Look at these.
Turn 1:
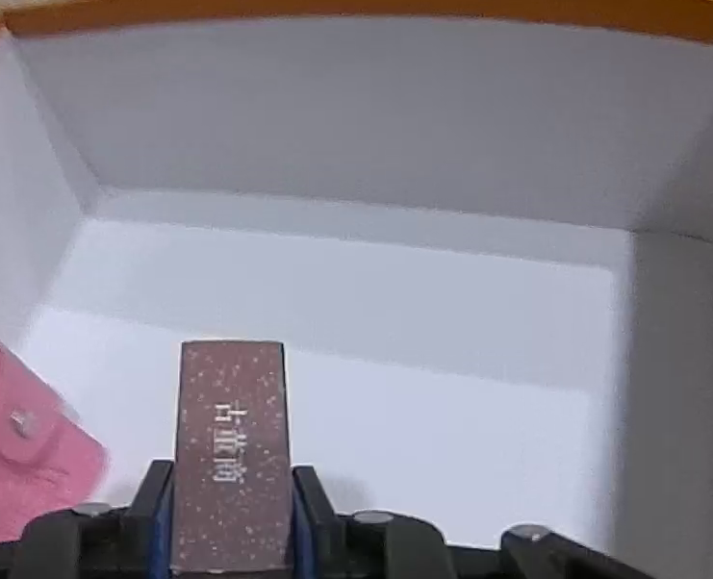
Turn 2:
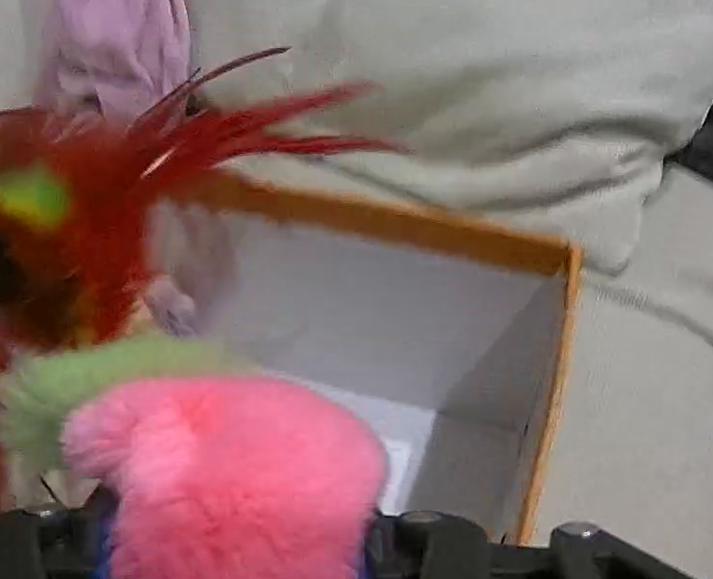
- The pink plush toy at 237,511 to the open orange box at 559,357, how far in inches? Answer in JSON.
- {"answer_in": 5.6}
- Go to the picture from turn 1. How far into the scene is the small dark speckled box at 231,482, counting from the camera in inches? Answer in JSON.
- {"answer_in": 4.7}
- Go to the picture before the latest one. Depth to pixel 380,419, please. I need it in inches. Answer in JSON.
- {"answer_in": 10.6}
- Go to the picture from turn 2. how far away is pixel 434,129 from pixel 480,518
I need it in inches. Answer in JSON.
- {"answer_in": 9.2}
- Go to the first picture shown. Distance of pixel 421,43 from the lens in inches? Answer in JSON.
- {"answer_in": 10.1}
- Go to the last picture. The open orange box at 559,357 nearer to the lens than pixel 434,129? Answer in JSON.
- {"answer": true}
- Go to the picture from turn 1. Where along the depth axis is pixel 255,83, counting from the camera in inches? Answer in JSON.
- {"answer_in": 11.3}
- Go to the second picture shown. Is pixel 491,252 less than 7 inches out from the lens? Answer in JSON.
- {"answer": false}
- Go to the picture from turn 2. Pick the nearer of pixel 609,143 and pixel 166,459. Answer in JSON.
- {"answer": "pixel 166,459"}
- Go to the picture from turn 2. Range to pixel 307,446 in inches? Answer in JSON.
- {"answer_in": 4.4}
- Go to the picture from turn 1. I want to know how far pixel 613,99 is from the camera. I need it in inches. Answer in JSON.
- {"answer_in": 10.1}
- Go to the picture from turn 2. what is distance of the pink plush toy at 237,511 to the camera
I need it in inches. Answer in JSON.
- {"answer_in": 3.9}
